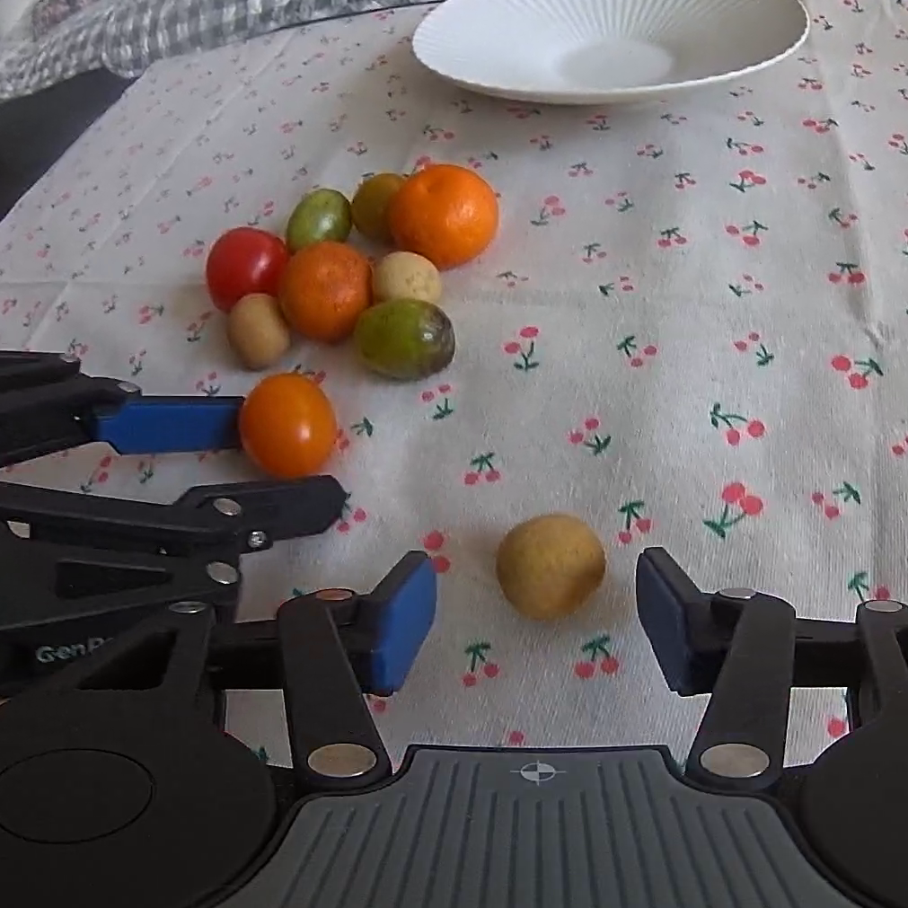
**Judging by the image, how wide do you think the lone tan fruit is? Reply in plain English.**
The span of the lone tan fruit from edge to edge is 28 mm.

